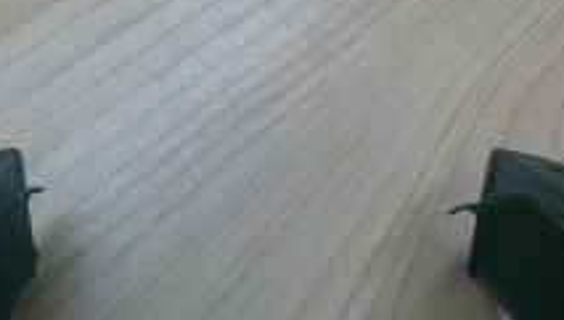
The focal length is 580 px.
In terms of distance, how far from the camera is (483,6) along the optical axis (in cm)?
13.6

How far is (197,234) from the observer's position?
0.345 feet

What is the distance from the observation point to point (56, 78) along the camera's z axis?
11.6cm

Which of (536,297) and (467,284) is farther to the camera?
(467,284)

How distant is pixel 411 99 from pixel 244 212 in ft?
0.141

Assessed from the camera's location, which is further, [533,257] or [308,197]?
[308,197]

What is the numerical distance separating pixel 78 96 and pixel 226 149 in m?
0.033

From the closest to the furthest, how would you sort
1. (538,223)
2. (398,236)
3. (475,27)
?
(538,223) → (398,236) → (475,27)

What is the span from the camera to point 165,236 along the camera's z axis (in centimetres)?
10.4

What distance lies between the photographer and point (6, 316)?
0.251 feet

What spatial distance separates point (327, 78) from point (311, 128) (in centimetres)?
1.3

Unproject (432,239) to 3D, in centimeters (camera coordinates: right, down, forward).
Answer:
(2.8, 1.5, 11.0)

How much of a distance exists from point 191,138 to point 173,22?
29 millimetres

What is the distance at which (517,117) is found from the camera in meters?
0.124

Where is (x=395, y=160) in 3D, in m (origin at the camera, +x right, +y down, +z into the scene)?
(0.022, 0.000, 0.116)

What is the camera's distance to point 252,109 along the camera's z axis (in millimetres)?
117

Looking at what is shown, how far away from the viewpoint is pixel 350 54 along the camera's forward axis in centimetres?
12.6

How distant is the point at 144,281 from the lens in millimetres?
101

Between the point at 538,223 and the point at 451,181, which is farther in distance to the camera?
the point at 451,181

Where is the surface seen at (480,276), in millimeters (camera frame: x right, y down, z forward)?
(36, 22, 109)

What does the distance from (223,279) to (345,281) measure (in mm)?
22

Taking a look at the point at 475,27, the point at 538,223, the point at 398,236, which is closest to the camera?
the point at 538,223
